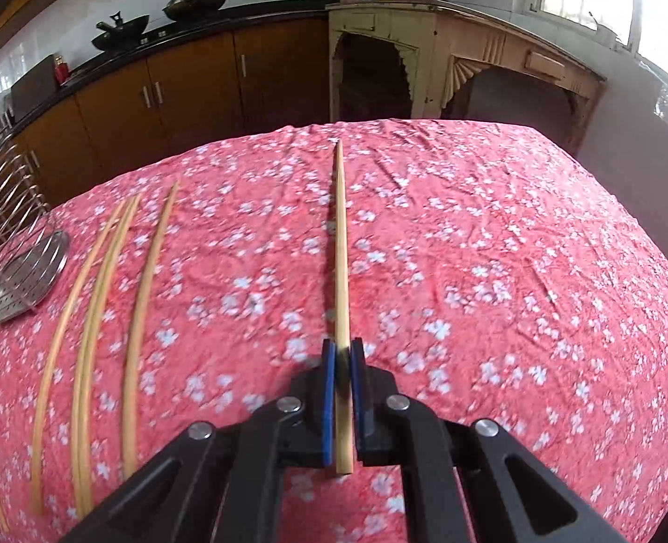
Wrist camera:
The cream carved sideboard at (438,57) vs the point at (498,416), which is nearer the lens?
The point at (498,416).
Which sits closer to the camera, the point at (269,335) or the point at (412,430), in this frame?
The point at (412,430).
From the camera, how far is the point at (331,83)? No need to be exact.
106 centimeters.
If I'm looking through this camera, how far away is the point at (583,271)? No need to be exact.
16 centimeters.
Taking 10 centimeters as the threshold, is the point at (368,194) beyond it from the camera? Answer yes or no.
Yes.
depth from camera for the point at (243,100)
No need to be exact.
106 centimeters.
How far are the cream carved sideboard at (438,57) and the point at (269,335) from each other? No need to be exact.
60 centimeters.
Checking: how far is the point at (331,83) from the point at (498,416)? No need to be exact.
130 centimeters.
